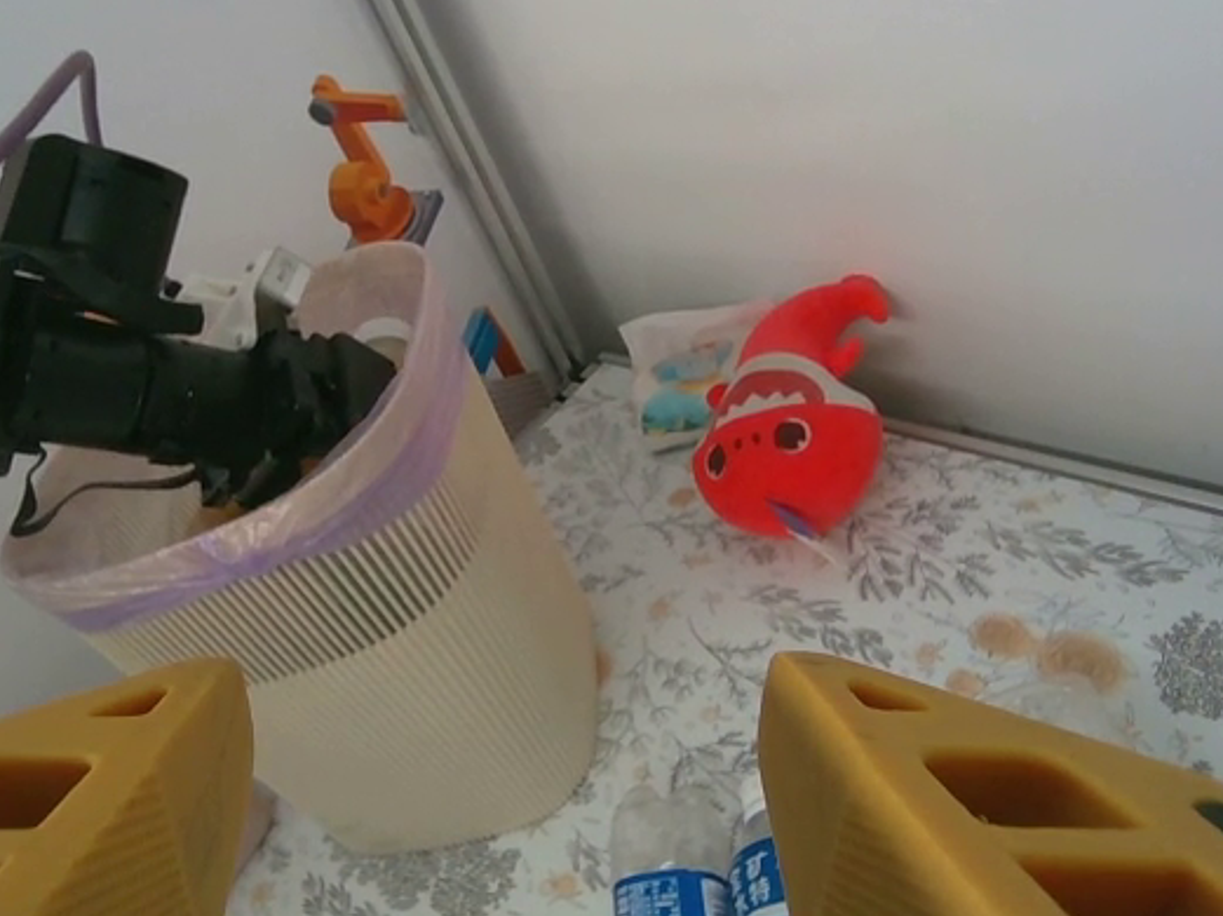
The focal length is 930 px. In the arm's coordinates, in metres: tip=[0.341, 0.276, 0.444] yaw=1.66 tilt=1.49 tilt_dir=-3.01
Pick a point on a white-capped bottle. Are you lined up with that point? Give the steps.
White-capped bottle: at (672, 842)
Going straight down, the gripper lands: below the picture
Error right in the picture ≈ -0.071 m
Error up in the picture ≈ 0.207 m
Picture right, in the arm's axes = (cos(yaw), sin(yaw)) = (cos(1.66), sin(1.66)) = (-0.089, 0.996)
Picture up, in the arm's axes = (-sin(yaw), cos(yaw)) = (-0.996, -0.089)
Move = error right · picture right + error up · picture up = -0.071 · (-0.089, 0.996) + 0.207 · (-0.996, -0.089) = (-0.200, -0.089) m
Target = tip + move = (0.341, 0.276) + (-0.200, -0.089) = (0.141, 0.187) m
Distance to move = √((-0.200)² + (-0.089)²) = 0.219 m
Lined up (within 0.02 m)? 0.219 ≥ 0.02, so no
